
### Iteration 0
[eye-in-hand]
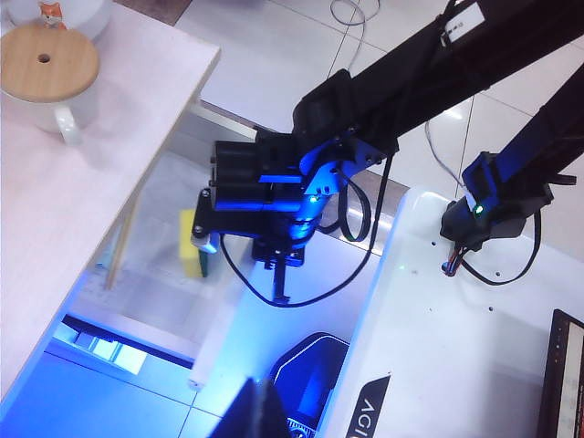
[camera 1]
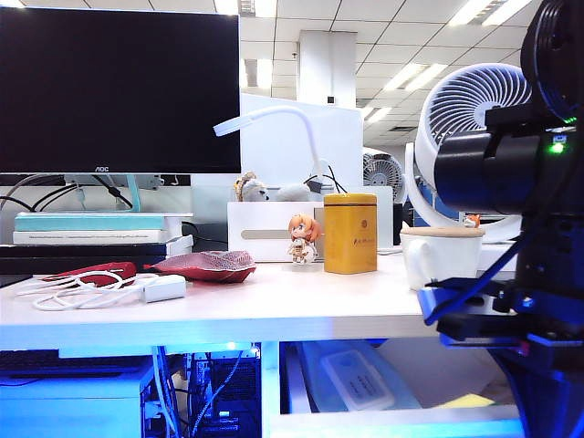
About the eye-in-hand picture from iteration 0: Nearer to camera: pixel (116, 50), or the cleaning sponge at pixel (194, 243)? the cleaning sponge at pixel (194, 243)

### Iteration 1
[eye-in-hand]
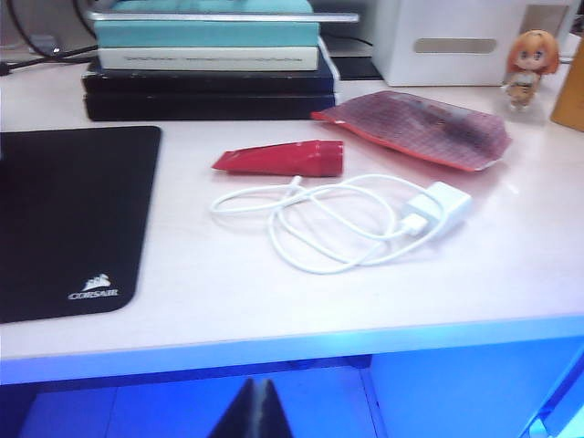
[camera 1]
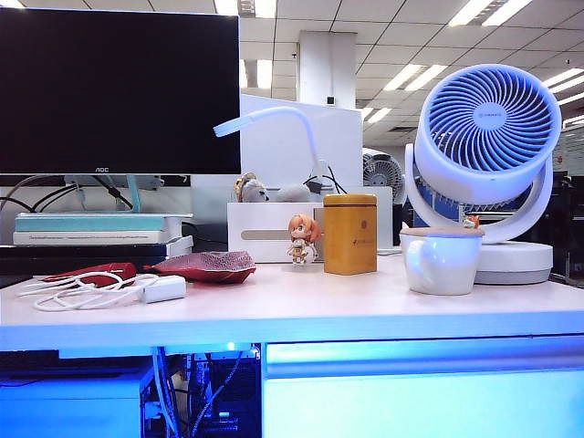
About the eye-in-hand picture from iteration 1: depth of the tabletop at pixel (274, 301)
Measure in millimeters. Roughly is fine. The tabletop at pixel (274, 301) sits about 274mm away.
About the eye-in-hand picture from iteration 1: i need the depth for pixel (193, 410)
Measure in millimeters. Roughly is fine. 968mm.
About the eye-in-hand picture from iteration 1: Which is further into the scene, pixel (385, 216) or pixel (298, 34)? The farther one is pixel (298, 34).
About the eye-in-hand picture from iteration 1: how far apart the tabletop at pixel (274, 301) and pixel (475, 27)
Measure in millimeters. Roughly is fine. Around 495mm.
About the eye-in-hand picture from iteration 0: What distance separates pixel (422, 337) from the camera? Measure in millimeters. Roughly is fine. It's roughly 486mm from the lens.
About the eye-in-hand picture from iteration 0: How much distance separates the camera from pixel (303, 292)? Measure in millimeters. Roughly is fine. Roughly 1265mm from the viewpoint.
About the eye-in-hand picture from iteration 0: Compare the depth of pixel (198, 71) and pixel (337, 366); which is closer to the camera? Pixel (198, 71) is in front.
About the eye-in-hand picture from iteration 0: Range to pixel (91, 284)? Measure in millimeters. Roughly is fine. 562mm or so.
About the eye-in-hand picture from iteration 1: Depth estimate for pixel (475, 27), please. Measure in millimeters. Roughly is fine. About 561mm from the camera.
